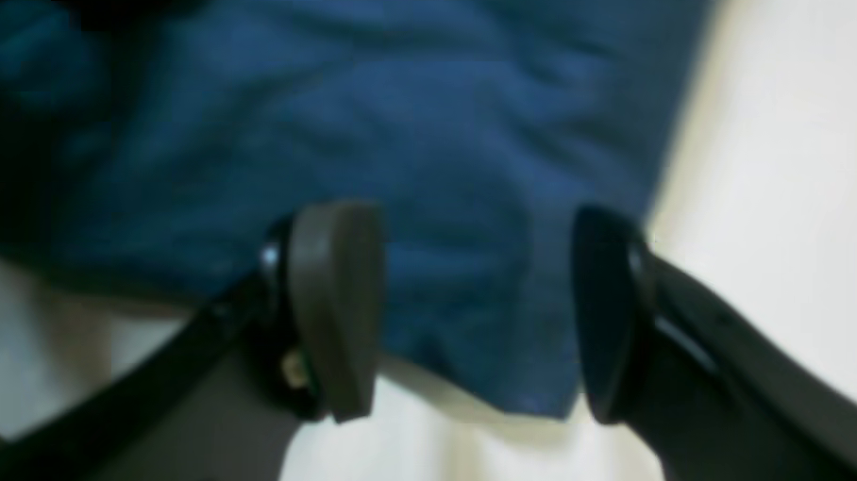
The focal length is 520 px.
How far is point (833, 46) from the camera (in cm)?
16.5
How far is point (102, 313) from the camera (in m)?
0.176
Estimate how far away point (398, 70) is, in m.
0.183
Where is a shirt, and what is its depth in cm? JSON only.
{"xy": [436, 130], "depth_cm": 17.8}
